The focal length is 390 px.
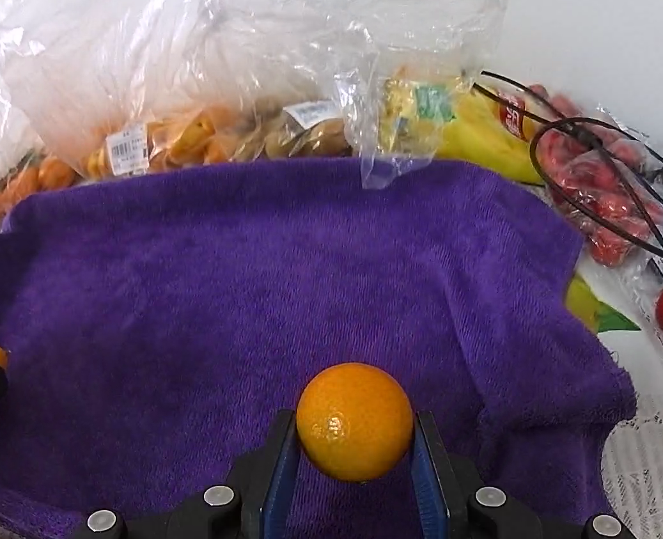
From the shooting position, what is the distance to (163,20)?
19.5cm

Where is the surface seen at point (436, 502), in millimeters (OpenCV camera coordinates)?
(21, 47, 68)

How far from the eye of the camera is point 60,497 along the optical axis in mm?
116

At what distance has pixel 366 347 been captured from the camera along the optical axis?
0.533ft

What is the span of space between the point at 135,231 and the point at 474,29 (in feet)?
0.753

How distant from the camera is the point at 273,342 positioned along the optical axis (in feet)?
0.551

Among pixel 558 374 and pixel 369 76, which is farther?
pixel 369 76

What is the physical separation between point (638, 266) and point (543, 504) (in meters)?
0.173

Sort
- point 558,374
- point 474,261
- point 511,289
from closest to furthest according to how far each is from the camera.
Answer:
point 558,374
point 511,289
point 474,261

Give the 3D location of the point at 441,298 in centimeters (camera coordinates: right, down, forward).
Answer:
(5.1, 1.3, 17.7)

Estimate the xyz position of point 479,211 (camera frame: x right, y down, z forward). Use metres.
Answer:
(0.071, -0.030, 0.182)

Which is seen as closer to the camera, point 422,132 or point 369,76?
point 369,76

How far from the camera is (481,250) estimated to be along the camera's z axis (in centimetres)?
17.0

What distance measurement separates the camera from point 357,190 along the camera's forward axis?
0.216m

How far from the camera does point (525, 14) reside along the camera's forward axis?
279 millimetres

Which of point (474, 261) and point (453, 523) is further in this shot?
point (474, 261)

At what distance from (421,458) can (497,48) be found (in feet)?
1.205

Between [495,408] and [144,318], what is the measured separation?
0.547ft

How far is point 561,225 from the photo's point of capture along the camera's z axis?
188mm

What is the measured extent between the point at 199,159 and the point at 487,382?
250mm

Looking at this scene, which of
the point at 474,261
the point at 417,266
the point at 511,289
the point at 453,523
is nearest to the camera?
the point at 453,523

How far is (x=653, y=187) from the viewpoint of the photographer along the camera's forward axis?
0.207m

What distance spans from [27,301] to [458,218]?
0.272 meters
